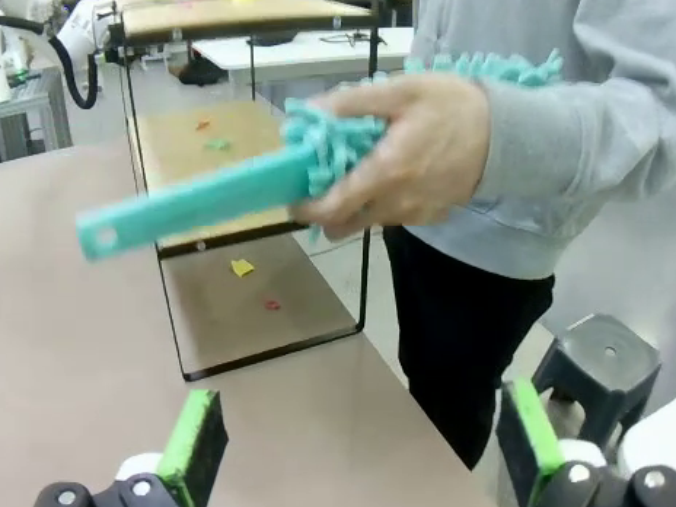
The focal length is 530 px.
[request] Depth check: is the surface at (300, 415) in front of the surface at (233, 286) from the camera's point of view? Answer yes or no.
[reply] yes
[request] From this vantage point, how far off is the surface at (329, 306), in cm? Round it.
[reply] I'd say 63 cm.
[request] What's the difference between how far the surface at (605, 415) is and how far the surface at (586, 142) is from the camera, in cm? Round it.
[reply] It's 73 cm deeper.
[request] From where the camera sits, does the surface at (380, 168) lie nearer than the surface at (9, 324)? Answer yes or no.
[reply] yes
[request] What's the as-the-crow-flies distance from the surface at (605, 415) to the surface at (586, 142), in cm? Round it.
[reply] It's about 96 cm.
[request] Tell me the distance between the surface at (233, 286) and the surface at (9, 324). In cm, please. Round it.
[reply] Looks like 30 cm.
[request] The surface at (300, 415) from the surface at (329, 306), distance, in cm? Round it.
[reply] It's about 17 cm.
